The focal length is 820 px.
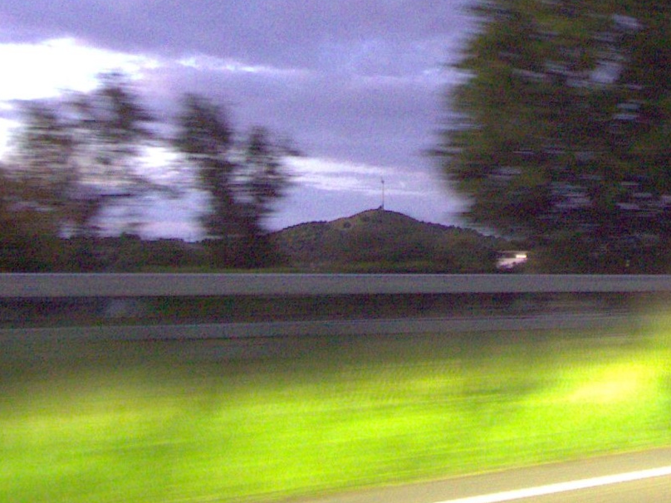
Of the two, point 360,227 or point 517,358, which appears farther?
point 360,227

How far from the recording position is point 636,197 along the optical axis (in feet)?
74.2

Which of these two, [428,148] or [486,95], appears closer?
[486,95]

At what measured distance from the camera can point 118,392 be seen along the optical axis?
565 centimetres

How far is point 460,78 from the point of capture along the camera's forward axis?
2112cm

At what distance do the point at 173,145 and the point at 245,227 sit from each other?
5403 millimetres

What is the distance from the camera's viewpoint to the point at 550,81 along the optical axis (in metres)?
21.4

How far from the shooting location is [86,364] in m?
6.01

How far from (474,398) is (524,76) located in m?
18.2

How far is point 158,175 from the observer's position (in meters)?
32.6

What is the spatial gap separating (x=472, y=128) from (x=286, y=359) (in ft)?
62.9

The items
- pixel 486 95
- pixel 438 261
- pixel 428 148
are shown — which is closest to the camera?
pixel 486 95

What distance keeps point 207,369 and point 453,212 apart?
17.2m

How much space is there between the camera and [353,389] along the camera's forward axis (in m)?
6.74

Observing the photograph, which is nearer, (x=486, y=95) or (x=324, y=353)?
(x=324, y=353)

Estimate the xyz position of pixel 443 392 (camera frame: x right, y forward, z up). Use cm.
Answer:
(86, 654, -108)

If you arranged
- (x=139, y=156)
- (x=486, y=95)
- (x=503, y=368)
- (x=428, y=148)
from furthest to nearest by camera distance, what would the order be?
(x=139, y=156)
(x=428, y=148)
(x=486, y=95)
(x=503, y=368)

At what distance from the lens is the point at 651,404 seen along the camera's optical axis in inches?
232

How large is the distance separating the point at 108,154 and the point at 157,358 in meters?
26.8

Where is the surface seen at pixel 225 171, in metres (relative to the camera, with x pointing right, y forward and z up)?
(-4.54, 37.14, 3.30)

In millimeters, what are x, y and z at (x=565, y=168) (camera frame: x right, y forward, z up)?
(6769, 23582, 2402)

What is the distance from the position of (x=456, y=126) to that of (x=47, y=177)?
15.1 metres

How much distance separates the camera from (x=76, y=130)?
32.2 m
